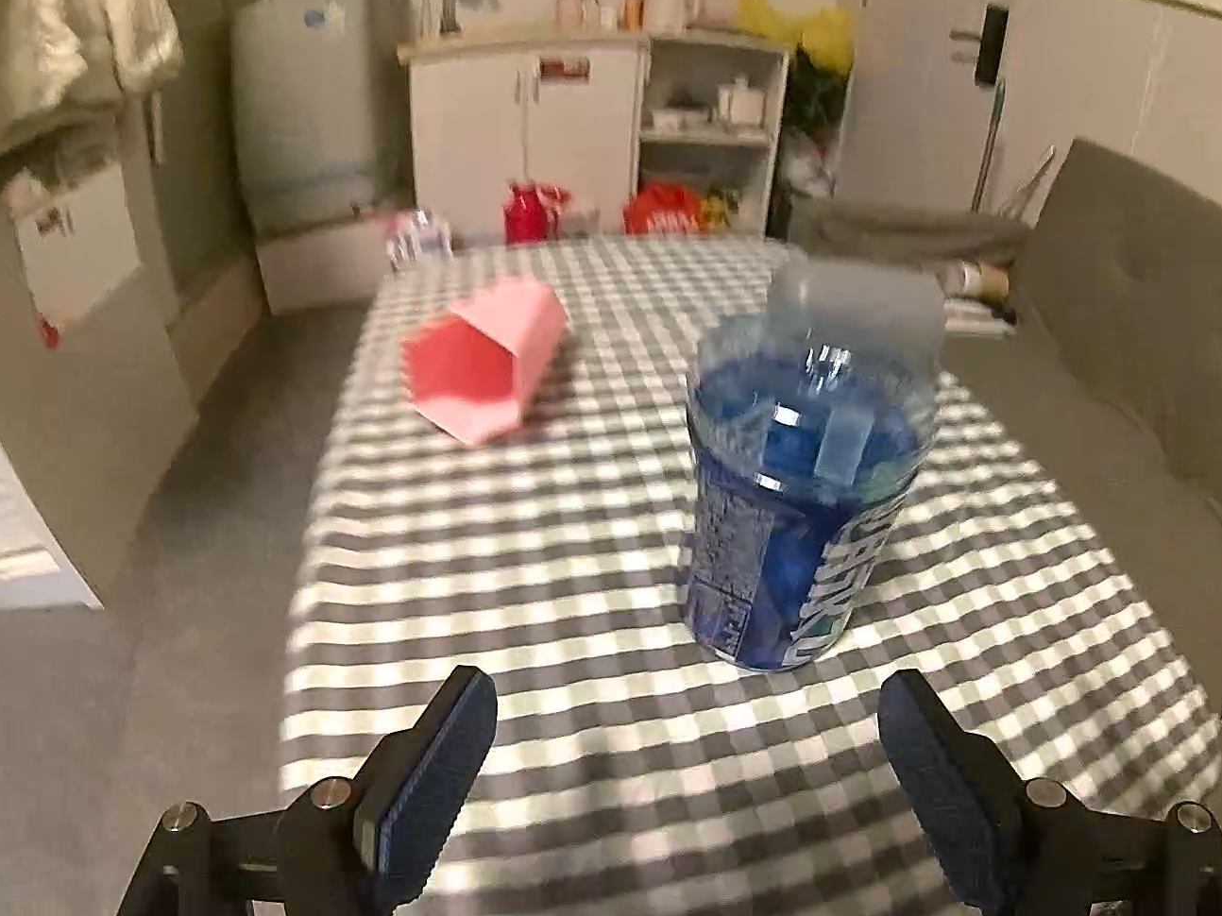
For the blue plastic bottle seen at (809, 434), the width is six centimetres.
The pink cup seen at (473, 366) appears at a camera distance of twenty-eight centimetres.
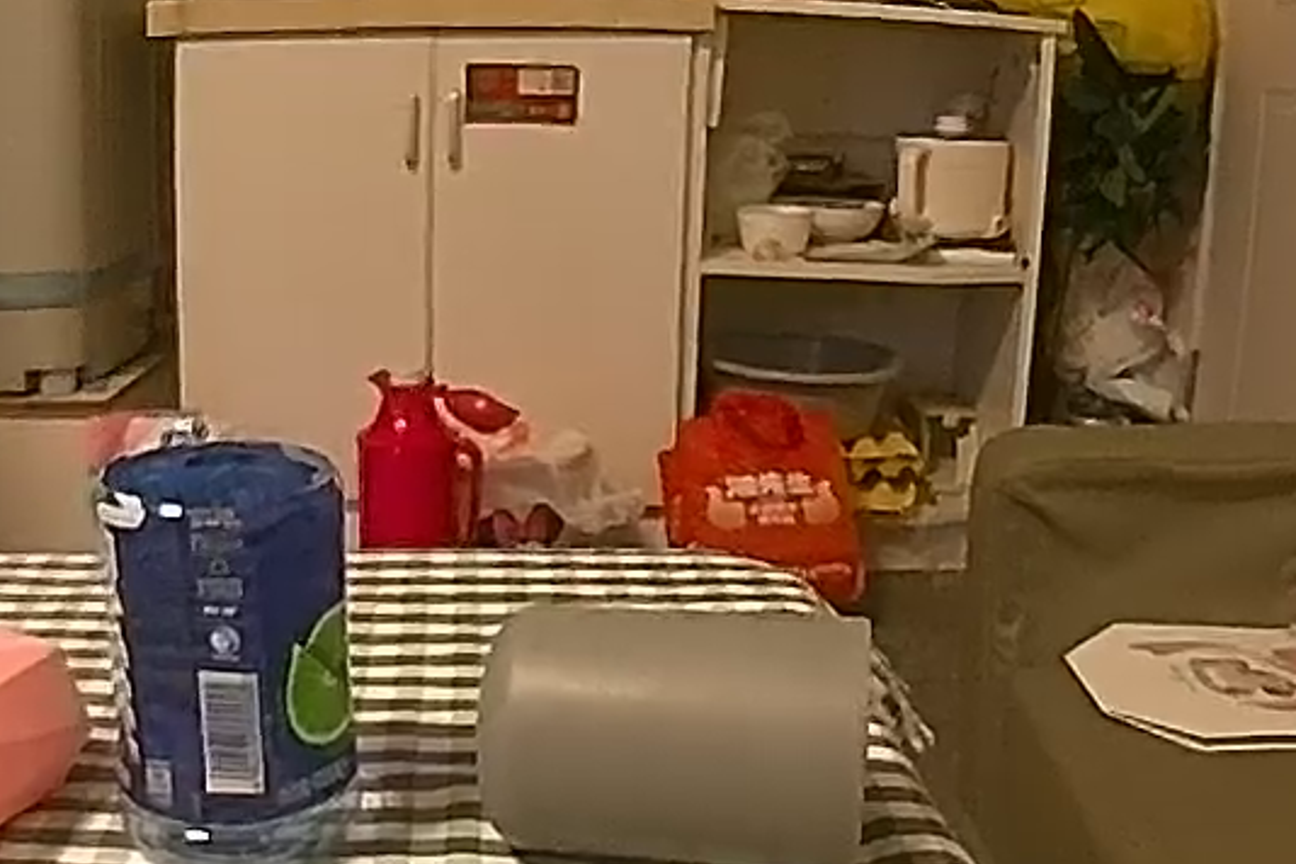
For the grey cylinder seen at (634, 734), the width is seven centimetres.
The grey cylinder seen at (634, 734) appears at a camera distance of thirty-nine centimetres.
